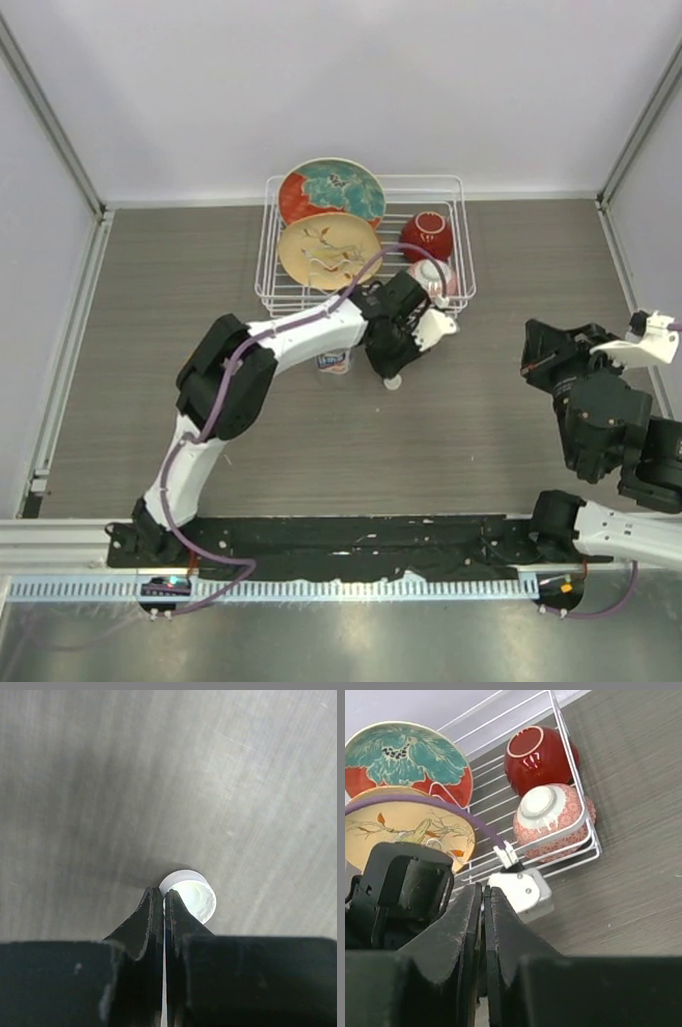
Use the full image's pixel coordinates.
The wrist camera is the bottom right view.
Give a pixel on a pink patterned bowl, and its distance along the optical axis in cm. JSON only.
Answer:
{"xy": [554, 817], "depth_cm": 50.7}

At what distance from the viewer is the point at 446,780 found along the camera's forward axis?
2.155 ft

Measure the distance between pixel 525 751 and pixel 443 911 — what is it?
11.92 inches

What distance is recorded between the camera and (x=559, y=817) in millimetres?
507

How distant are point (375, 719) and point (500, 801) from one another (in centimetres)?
28.3

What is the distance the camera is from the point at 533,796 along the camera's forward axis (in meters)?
0.529

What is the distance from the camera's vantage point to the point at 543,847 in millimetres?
521

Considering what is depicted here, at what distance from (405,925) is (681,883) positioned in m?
0.302

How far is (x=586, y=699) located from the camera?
687 millimetres

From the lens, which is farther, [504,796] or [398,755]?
[504,796]

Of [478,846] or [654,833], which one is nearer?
[654,833]

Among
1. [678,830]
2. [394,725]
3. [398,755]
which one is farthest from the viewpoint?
[398,755]

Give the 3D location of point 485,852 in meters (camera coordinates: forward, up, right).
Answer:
(0.626, 0.010, -0.044)

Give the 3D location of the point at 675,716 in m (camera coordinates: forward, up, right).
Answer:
(0.573, 0.198, 0.225)

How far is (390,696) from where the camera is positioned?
0.687 metres

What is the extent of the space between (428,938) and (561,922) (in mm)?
433

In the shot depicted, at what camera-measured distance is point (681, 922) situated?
1.450 feet

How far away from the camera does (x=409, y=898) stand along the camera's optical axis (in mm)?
340
